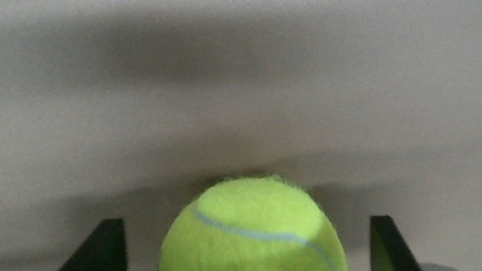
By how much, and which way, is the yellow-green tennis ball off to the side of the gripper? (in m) right: 0.004
